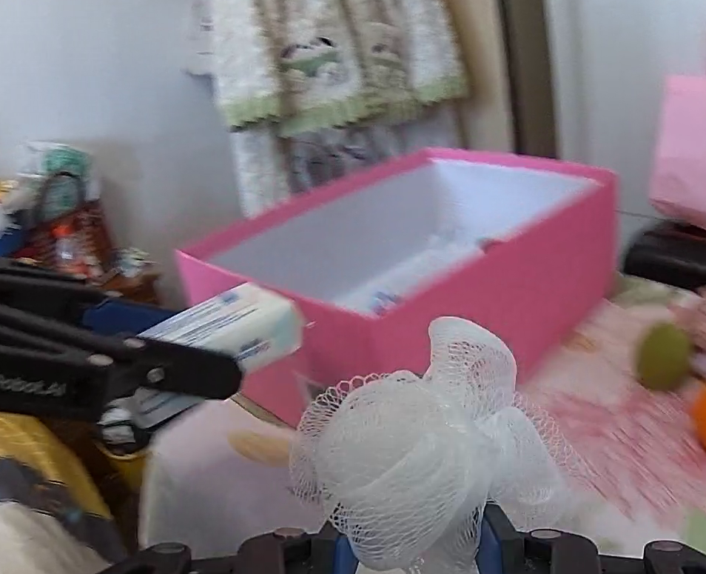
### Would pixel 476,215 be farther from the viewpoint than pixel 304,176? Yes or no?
No

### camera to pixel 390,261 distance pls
53.8 cm

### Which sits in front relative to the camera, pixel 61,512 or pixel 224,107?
Pixel 61,512

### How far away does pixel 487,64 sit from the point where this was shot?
123.7 cm

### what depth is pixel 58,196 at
127.5 cm

